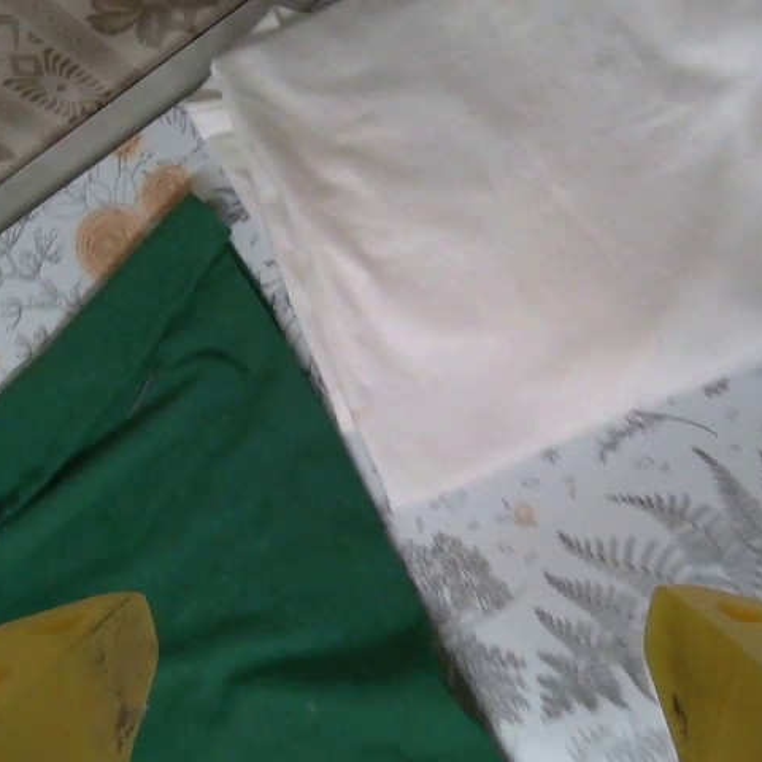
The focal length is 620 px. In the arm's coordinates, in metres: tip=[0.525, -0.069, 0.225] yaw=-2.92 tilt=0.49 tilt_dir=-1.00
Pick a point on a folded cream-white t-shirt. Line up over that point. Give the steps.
Folded cream-white t-shirt: pixel (545, 205)
Spot straight below the gripper: (470, 467)
Error right in the image: about 0.034 m
Error up in the image: about 0.111 m
Image right, in the arm's axes = (cos(yaw), sin(yaw)) = (cos(-2.92), sin(-2.92)) = (-0.976, -0.220)
Image up, in the arm's axes = (-sin(yaw), cos(yaw)) = (0.220, -0.976)
Move = error right * image right + error up * image up = 0.034 * (-0.976, -0.220) + 0.111 * (0.220, -0.976) = (-0.009, -0.116) m
Target = tip + move = (0.525, -0.069) + (-0.009, -0.116) = (0.516, -0.185) m
Distance to move = sqrt((-0.009)^2 + (-0.116)^2) = 0.116 m
Lined up to begin with (within 0.02 m)? 0.116 >= 0.02, so no
